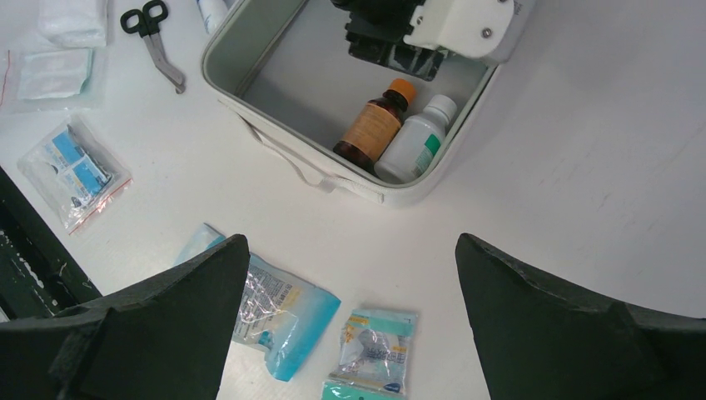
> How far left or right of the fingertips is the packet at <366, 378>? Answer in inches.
Right: 0.5 in.
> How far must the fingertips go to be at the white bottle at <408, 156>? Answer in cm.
20.4 cm.
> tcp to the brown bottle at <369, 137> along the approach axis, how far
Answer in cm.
18.5 cm.
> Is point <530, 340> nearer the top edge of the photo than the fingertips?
No.
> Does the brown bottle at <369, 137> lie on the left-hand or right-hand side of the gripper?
Right.
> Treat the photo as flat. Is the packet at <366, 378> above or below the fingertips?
Below.
